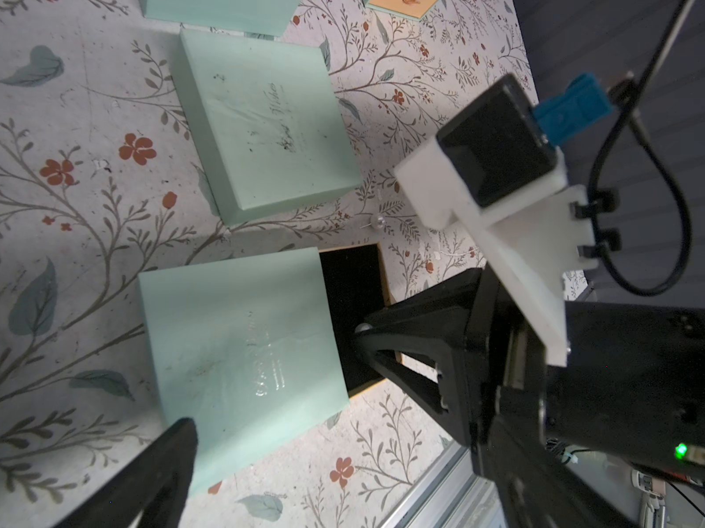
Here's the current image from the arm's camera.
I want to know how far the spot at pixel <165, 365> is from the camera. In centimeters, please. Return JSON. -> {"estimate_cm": 12}
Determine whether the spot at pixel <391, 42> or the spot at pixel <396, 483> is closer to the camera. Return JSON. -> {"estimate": "spot at pixel <396, 483>"}
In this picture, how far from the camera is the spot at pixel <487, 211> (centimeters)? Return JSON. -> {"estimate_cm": 10}
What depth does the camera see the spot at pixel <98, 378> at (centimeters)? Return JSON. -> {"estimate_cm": 13}
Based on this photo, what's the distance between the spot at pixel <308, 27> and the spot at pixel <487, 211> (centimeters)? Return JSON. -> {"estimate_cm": 24}
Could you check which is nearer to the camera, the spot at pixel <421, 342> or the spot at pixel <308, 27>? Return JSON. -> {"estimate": "spot at pixel <421, 342>"}
